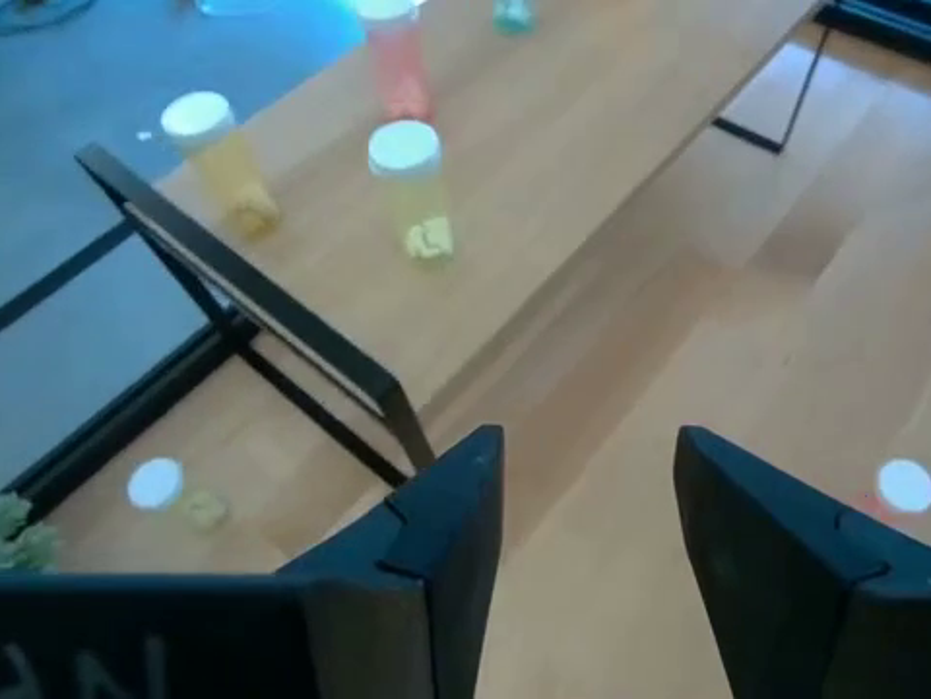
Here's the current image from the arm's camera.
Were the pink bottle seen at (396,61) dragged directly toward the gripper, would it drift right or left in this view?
Right.

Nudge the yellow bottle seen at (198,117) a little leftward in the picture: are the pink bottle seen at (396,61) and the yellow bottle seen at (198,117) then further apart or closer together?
Further apart.

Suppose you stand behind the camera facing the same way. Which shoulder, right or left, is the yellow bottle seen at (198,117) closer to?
Left.

